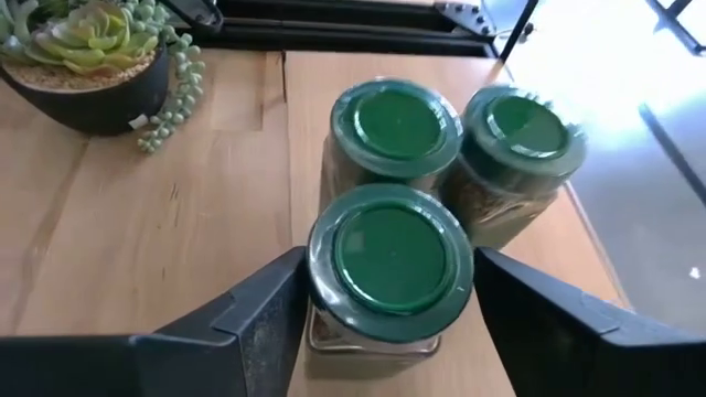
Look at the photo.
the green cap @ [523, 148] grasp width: 4.2cm.
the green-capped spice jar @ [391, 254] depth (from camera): 9.2cm.
